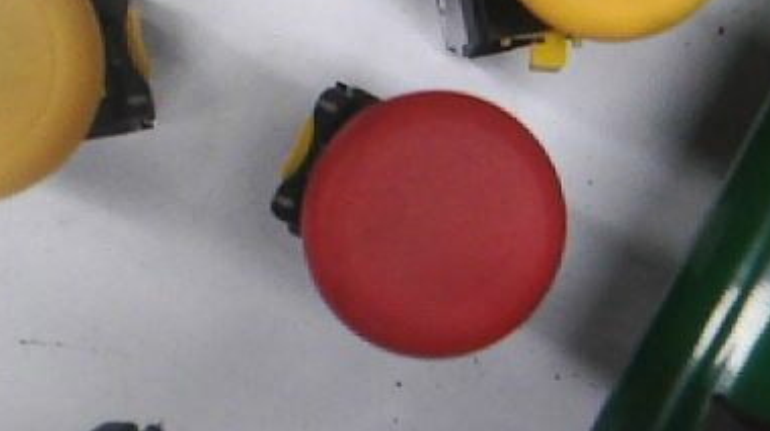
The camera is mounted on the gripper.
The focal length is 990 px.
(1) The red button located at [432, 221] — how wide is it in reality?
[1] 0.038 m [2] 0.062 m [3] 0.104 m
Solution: 1
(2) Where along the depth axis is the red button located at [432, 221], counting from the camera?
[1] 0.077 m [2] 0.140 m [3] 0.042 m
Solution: 2
